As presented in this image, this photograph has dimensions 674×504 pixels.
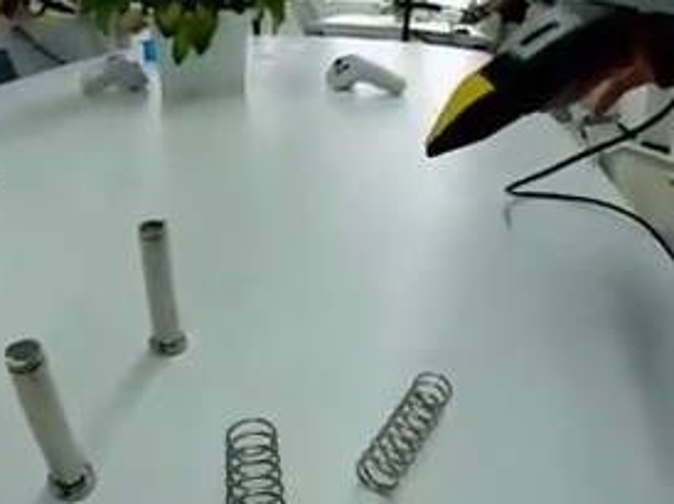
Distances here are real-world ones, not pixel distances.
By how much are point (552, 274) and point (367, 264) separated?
115 millimetres

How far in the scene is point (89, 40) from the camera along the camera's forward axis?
1287 mm

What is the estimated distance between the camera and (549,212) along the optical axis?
1.265ft

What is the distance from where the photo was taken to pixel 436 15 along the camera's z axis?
3.067 metres

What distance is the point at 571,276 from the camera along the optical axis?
0.969 ft

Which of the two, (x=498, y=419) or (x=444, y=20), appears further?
(x=444, y=20)

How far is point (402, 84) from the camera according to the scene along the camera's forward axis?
0.767m

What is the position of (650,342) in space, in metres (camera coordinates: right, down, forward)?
(0.170, 0.044, 0.239)

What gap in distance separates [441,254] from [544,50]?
0.135 meters

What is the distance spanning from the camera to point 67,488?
0.139 metres

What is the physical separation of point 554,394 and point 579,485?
49 millimetres

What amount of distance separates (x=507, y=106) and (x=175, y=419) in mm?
207

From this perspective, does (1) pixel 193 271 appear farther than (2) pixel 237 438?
Yes

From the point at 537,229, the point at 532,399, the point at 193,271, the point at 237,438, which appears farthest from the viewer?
the point at 537,229

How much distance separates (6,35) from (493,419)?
59.03 inches

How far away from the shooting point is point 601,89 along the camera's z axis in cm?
26.5

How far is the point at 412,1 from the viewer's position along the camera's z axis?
267.0 cm

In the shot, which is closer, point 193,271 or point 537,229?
point 193,271

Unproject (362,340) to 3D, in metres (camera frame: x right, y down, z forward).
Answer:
(0.012, 0.039, 0.230)

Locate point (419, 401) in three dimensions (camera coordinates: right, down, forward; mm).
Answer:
(32, 55, 187)

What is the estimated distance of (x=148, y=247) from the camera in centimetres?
18.9

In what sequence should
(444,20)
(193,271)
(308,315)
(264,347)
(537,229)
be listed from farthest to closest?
(444,20)
(537,229)
(193,271)
(308,315)
(264,347)

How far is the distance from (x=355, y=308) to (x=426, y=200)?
161 millimetres
